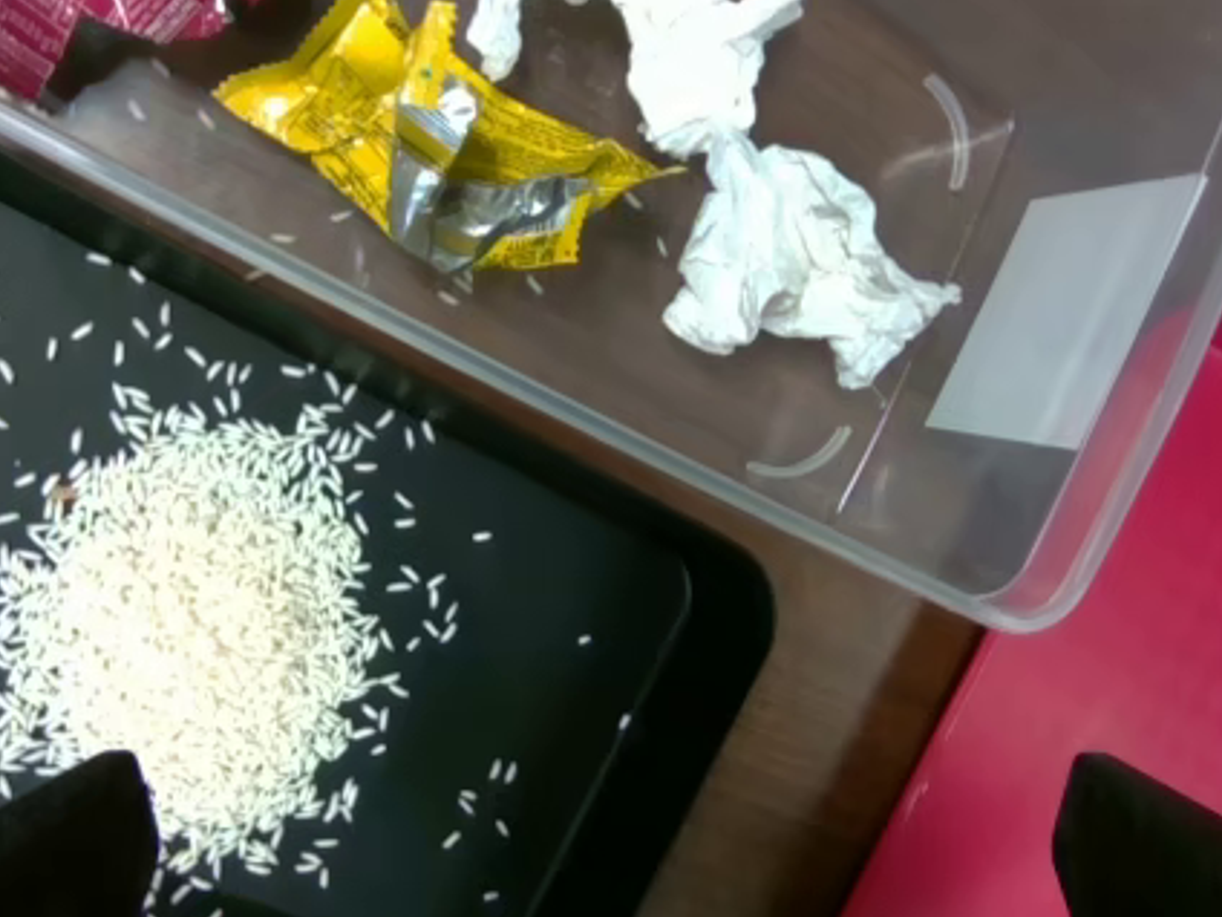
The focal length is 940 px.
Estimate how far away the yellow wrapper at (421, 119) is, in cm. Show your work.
Real span: about 8.8 cm
Opposite edges: (311, 35), (578, 241)
Span in pixels = sqrt((578 - 311)^2 + (241 - 35)^2) = 337 px
Depth = focal length * real span / span in pixels = 940 * 8.8 / 337 = 24.5 cm
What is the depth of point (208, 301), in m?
0.249
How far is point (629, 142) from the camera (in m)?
0.281
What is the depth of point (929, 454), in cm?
29.0
